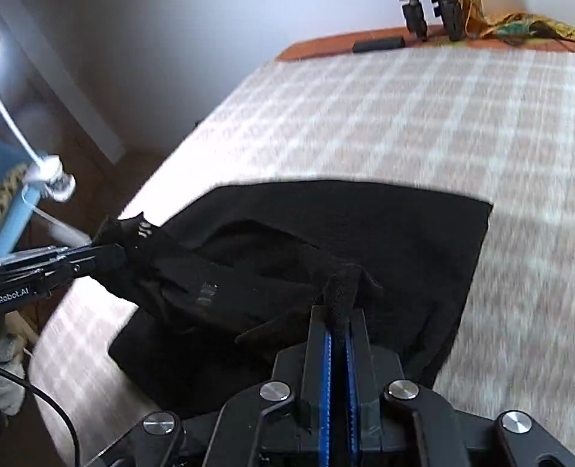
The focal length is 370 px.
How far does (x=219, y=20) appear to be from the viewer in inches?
24.43

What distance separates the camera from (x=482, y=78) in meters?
0.288

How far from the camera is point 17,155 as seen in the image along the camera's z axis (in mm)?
628

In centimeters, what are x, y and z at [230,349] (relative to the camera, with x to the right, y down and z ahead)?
(-3.6, 7.2, 22.0)

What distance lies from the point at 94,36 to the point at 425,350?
3.912ft

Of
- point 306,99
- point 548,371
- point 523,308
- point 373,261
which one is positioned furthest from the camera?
point 306,99

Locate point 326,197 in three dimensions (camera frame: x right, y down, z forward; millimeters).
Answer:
(28, -26, 271)

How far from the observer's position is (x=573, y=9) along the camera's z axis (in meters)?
0.262

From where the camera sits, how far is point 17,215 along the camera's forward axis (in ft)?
1.743

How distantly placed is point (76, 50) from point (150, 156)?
1.678 feet

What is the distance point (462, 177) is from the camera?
230 mm

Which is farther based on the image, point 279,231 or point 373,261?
point 279,231

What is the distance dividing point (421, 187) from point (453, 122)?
8.0 centimetres

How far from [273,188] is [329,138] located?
2.86 inches

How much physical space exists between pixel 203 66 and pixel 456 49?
603mm

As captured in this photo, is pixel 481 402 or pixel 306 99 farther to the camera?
pixel 306 99

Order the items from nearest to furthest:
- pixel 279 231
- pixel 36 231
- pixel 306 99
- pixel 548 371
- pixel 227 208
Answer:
pixel 548 371, pixel 279 231, pixel 227 208, pixel 306 99, pixel 36 231

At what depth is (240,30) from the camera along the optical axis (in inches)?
24.35

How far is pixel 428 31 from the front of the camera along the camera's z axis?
1.248ft

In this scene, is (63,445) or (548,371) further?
(63,445)

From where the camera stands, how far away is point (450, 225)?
0.206 meters

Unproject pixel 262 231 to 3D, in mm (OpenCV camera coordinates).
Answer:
(-19, -2, 278)

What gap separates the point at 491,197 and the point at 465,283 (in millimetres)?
69
